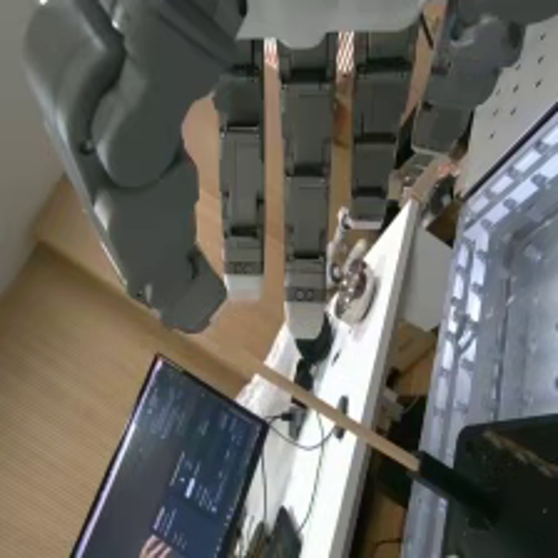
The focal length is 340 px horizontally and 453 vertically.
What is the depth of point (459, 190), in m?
1.916
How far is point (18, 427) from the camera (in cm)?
236.5
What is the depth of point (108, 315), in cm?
265.1
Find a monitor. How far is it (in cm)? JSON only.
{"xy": [178, 482], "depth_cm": 82.3}
